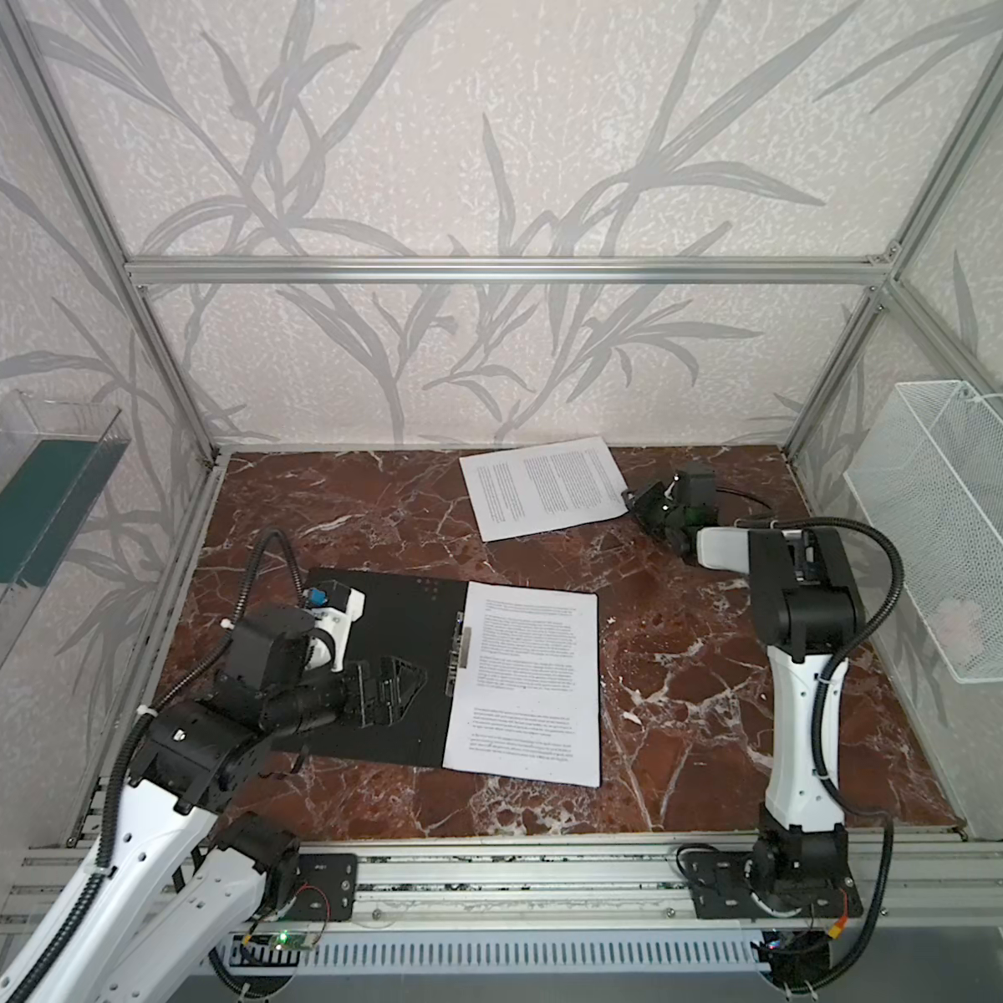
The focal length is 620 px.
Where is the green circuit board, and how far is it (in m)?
(285, 946), 0.715 m
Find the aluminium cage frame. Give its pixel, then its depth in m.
(317, 858), 0.768 m
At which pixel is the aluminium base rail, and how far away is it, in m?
(622, 884), 0.768 m
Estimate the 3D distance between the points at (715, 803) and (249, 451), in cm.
102.5
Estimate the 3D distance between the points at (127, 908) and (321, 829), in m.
0.40
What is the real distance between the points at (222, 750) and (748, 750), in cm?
71.8
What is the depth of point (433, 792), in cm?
83.1
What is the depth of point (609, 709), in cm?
90.3
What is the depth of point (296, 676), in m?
0.56
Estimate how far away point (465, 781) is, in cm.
84.0
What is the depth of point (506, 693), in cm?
91.0
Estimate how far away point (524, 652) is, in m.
0.96
